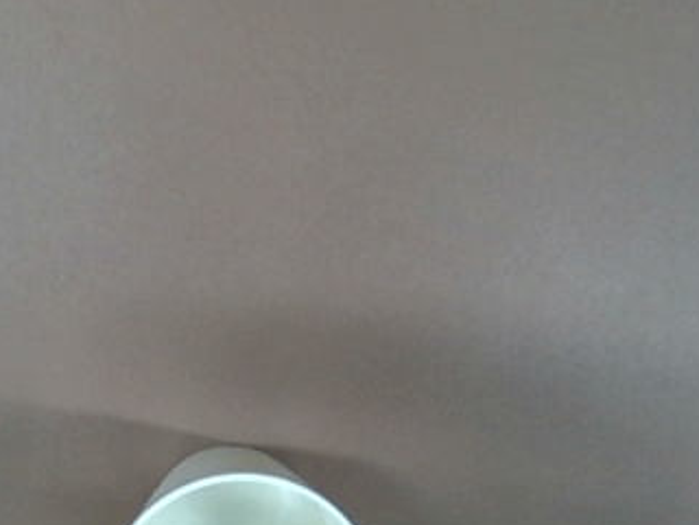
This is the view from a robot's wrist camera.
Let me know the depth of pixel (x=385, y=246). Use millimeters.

319 mm.

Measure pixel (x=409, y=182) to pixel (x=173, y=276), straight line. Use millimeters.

93 mm.

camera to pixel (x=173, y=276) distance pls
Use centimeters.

30.3 cm.

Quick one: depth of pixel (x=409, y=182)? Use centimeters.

32.0 cm.

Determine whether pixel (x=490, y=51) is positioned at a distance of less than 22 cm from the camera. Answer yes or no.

No.

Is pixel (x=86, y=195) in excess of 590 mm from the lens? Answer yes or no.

No.

